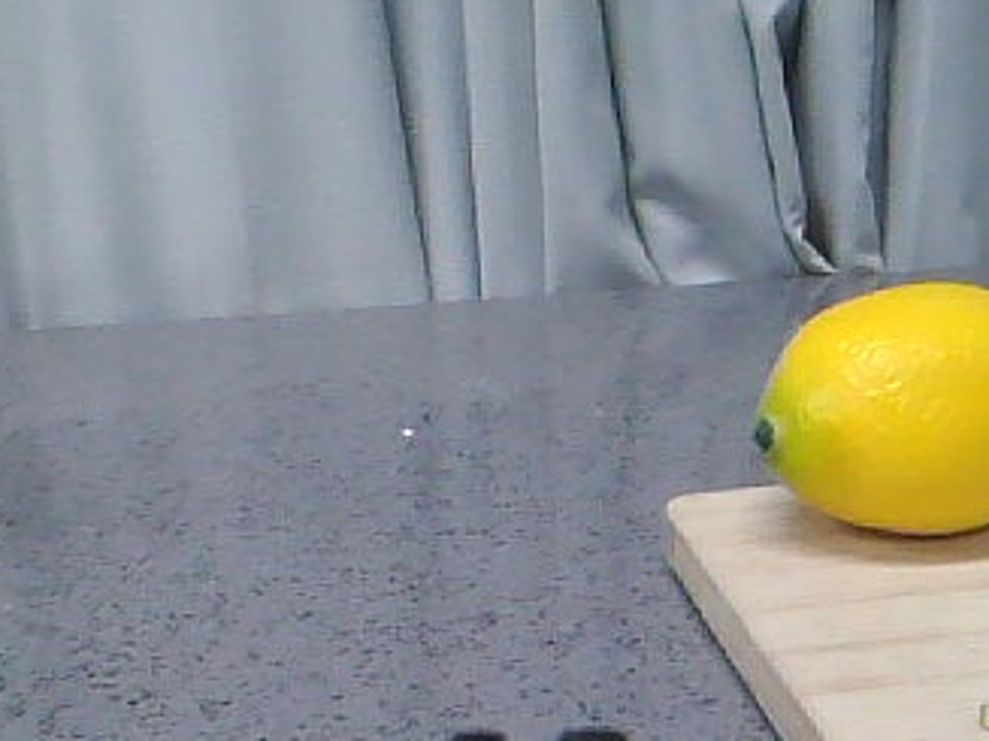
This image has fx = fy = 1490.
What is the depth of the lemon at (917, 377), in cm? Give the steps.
True size ≈ 6.4 cm
Edges: (917, 282), (917, 533)
Apparent size = 533 − 282 = 251 px
Distance from the camera = focal length × true size ÷ apparent size = 1490 × 6.4 ÷ 251 = 38.0 cm
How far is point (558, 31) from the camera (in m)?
0.697
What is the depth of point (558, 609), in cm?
40.2
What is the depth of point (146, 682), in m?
0.376
